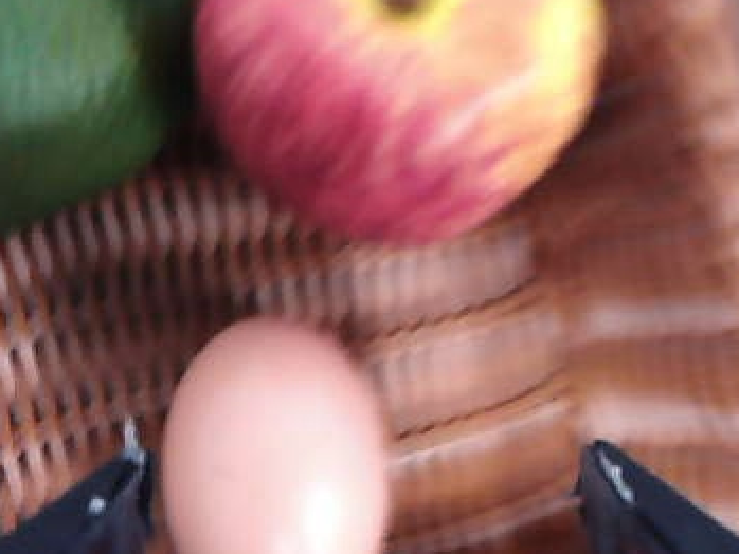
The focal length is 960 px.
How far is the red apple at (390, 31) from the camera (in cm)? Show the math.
Real span ≈ 6.7 cm
Endpoints: (195, 31), (602, 31)
Apparent span = 602 − 195 = 407 px
Distance = focal length × real span / apparent span = 960 × 6.7 / 407 = 15.8 cm
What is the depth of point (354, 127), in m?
0.147
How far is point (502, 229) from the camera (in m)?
0.217
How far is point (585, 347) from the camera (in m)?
0.208
